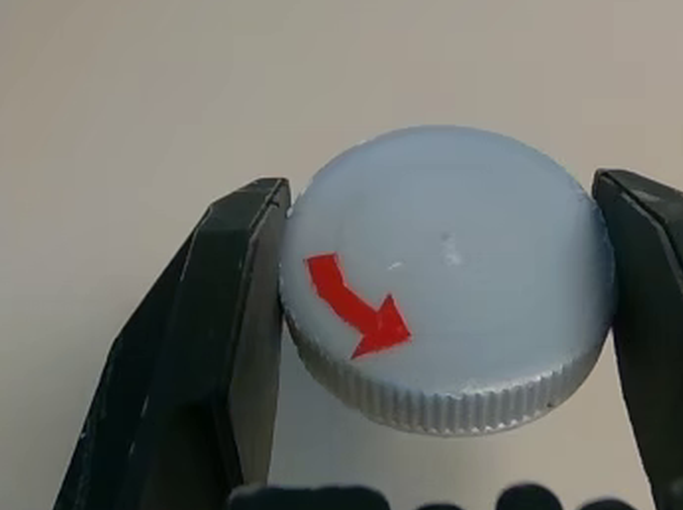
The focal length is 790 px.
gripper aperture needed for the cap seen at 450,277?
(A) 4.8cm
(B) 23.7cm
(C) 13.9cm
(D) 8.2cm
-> A
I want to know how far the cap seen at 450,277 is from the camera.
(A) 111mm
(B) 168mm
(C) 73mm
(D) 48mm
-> A
